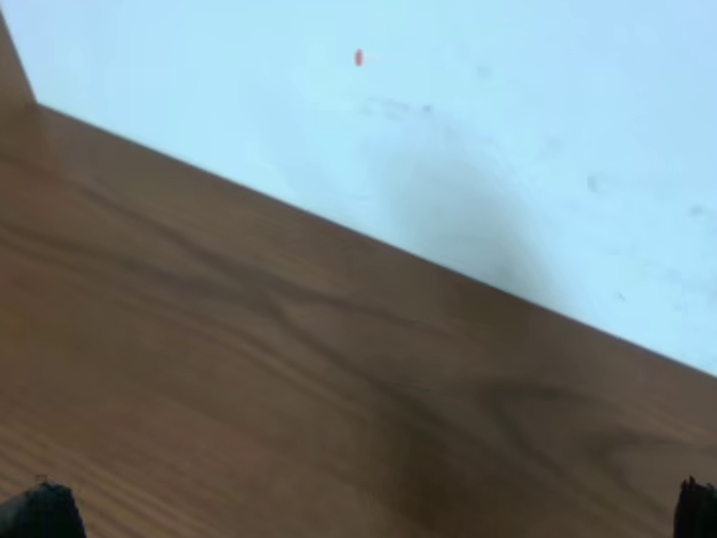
Operator: What's the range from the camera to the pale wall @ (566, 118)?
Robot: 40.0 cm.
Operator: Need to know the nearer one: pixel (480, 248) or pixel (676, 85).
Robot: Pixel (676, 85).
Operator: How far away does pixel (193, 167) sit from the point where this was shot?
Robot: 60.5 cm.
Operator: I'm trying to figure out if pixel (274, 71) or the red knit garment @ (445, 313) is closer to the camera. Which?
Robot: I can't tell, because I don't see any red knit garment.
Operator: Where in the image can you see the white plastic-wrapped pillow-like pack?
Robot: I don't see the white plastic-wrapped pillow-like pack anywhere in the frame.
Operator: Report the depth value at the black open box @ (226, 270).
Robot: I can't answer that: there isn't a black open box in the photo.
